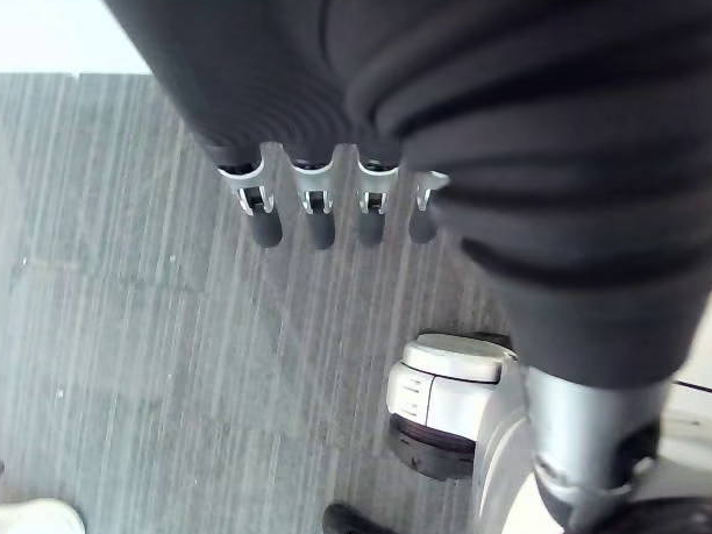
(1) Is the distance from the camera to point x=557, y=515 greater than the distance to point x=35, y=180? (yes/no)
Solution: no
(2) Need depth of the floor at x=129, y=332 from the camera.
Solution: I'd say 66.0 centimeters.
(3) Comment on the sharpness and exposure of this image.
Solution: The image is somewhat soft, with the nearest parts blurred and some bright areas washed out.
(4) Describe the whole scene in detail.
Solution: A dark robotic hand with ribbed, sleeve-like covering and metallic joints reaches into view from the top and right, with four dark fingertips pointing downward. Below it is a grey surface with fine pale streaks. A white and dark rounded mechanical part sits near the lower middle, and bright white areas show at some of the edges.
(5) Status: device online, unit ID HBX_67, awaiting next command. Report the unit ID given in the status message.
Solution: The unit ID is HBX_67.
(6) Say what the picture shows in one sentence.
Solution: The picture shows a dark robotic hand with silver joints above a grey streaked surface, with a white and dark mechanical part nearby.
